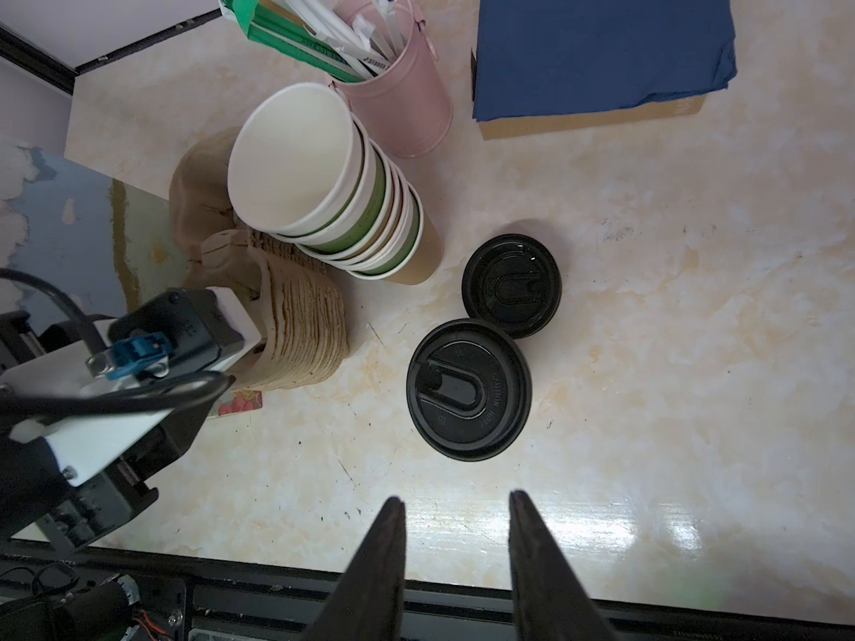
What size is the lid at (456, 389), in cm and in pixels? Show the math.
True span ≈ 8.3 cm
Edges: (406, 389), (530, 389)
Span in the image = 530 - 406 = 124 px
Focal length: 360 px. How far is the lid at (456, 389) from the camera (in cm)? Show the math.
Distance = focal length * true span / span in the image = 360 * 8.3 / 124 = 24.1 cm
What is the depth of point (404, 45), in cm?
33.4
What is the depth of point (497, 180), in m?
0.385
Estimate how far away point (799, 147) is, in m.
0.312
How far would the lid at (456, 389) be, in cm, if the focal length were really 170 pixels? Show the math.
Distance = focal length * true span / span in the image = 170 * 8.3 / 124 = 11.4 cm
